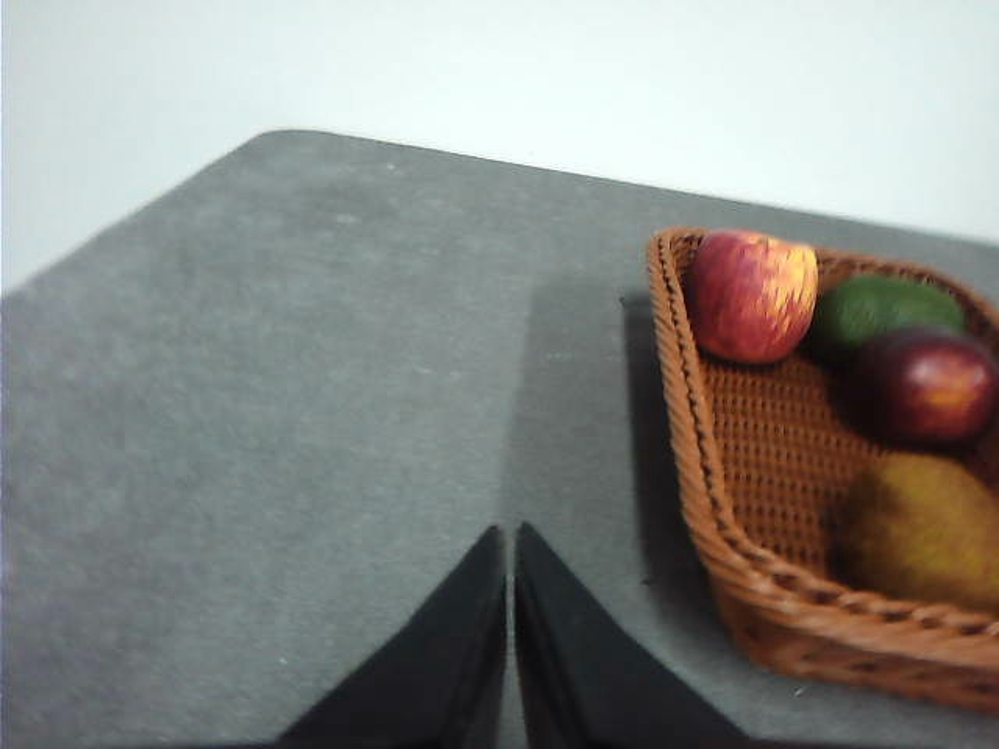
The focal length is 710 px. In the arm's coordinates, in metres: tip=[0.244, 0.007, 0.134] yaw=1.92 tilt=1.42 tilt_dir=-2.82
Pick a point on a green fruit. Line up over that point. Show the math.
Green fruit: pixel (884, 308)
Spot straight below the gripper: below the image
Error right in the image ~ 0.207 m
Error up in the image ~ 0.257 m
Image right, in the arm's axes = (cos(yaw), sin(yaw)) = (cos(1.92), sin(1.92)) = (-0.342, 0.940)
Image up, in the arm's axes = (-sin(yaw), cos(yaw)) = (-0.940, -0.342)
Move = error right * image right + error up * image up = 0.207 * (-0.342, 0.940) + 0.257 * (-0.940, -0.342) = (-0.312, 0.107) m
Target = tip + move = (0.244, 0.007) + (-0.312, 0.107) = (-0.068, 0.114) m
Distance to move = sqrt((-0.312)**2 + 0.107**2) = 0.330 m
Lined up already (within 0.02 m)? 0.330 >= 0.02, so no
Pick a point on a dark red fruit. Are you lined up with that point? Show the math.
Dark red fruit: pixel (929, 387)
Spot straight below the gripper: below the image
Error right in the image ~ 0.202 m
Error up in the image ~ 0.190 m
Image right, in the arm's axes = (cos(yaw), sin(yaw)) = (cos(1.92), sin(1.92)) = (-0.342, 0.940)
Image up, in the arm's axes = (-sin(yaw), cos(yaw)) = (-0.940, -0.342)
Move = error right * image right + error up * image up = 0.202 * (-0.342, 0.940) + 0.190 * (-0.940, -0.342) = (-0.248, 0.125) m
Target = tip + move = (0.244, 0.007) + (-0.248, 0.125) = (-0.004, 0.132) m
Distance to move = sqrt((-0.248)**2 + 0.125**2) = 0.278 m
Lined up (within 0.02 m)? 0.278 >= 0.02, so no
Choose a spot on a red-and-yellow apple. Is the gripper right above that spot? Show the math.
Red-and-yellow apple: pixel (751, 295)
Spot straight below the gripper: below the image
Error right in the image ~ 0.132 m
Error up in the image ~ 0.248 m
Image right, in the arm's axes = (cos(yaw), sin(yaw)) = (cos(1.92), sin(1.92)) = (-0.342, 0.940)
Image up, in the arm's axes = (-sin(yaw), cos(yaw)) = (-0.940, -0.342)
Move = error right * image right + error up * image up = 0.132 * (-0.342, 0.940) + 0.248 * (-0.940, -0.342) = (-0.278, 0.039) m
Target = tip + move = (0.244, 0.007) + (-0.278, 0.039) = (-0.034, 0.046) m
Distance to move = sqrt((-0.278)**2 + 0.039**2) = 0.281 m
Lined up (within 0.02 m)? 0.281 >= 0.02, so no
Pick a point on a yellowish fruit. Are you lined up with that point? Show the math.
Yellowish fruit: pixel (923, 532)
Spot straight below the gripper: below the image
Error right in the image ~ 0.151 m
Error up in the image ~ 0.093 m
Image right, in the arm's axes = (cos(yaw), sin(yaw)) = (cos(1.92), sin(1.92)) = (-0.342, 0.940)
Image up, in the arm's axes = (-sin(yaw), cos(yaw)) = (-0.940, -0.342)
Move = error right * image right + error up * image up = 0.151 * (-0.342, 0.940) + 0.093 * (-0.940, -0.342) = (-0.139, 0.110) m
Target = tip + move = (0.244, 0.007) + (-0.139, 0.110) = (0.105, 0.117) m
Distance to move = sqrt((-0.139)**2 + 0.110**2) = 0.177 m
Lined up (within 0.02 m)? 0.177 >= 0.02, so no
